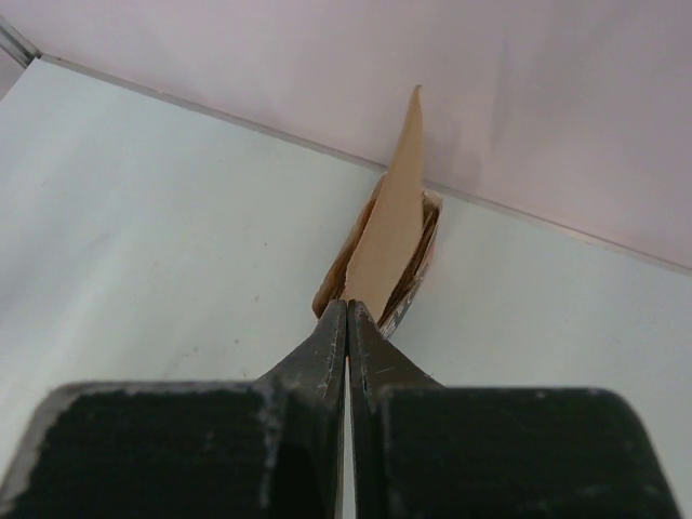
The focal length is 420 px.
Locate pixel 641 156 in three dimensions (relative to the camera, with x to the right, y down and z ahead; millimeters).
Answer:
(230, -84, 331)

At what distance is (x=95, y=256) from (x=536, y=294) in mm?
521

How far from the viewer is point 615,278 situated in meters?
0.437

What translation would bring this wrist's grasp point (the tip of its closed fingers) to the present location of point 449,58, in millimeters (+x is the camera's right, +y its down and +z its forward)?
(78, -175, 178)

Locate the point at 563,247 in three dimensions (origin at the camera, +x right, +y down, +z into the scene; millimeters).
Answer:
(231, -17, 456)

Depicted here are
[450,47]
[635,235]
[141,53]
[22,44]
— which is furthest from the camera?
[22,44]

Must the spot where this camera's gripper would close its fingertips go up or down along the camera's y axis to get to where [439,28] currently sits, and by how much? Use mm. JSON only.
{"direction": "up", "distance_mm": 187}

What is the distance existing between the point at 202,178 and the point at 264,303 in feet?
0.628

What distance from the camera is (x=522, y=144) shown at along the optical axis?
0.377 meters

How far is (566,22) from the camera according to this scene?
0.863ft

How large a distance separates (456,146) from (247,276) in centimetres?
26.9

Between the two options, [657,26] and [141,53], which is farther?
[141,53]

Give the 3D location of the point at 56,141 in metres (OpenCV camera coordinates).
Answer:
(-0.419, -0.173, 0.595)

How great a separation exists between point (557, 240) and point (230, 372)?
1.252 feet

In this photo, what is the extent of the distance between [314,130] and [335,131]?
3.4cm

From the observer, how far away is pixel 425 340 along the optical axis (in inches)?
17.29

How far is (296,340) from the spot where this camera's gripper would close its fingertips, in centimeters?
31.8

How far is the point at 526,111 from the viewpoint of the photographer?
1.121 feet

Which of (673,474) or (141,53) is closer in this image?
(673,474)

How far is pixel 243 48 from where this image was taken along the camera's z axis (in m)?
0.425

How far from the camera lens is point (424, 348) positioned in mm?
436

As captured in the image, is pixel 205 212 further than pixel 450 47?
Yes

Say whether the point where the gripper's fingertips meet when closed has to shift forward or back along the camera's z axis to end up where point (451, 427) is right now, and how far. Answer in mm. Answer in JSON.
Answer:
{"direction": "back", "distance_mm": 117}

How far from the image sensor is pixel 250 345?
46.0 centimetres

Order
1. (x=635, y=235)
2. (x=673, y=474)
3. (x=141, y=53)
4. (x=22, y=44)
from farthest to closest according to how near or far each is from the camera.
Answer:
(x=22, y=44) → (x=141, y=53) → (x=635, y=235) → (x=673, y=474)

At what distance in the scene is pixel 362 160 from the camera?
1.715 feet

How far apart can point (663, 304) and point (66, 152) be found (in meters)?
0.759
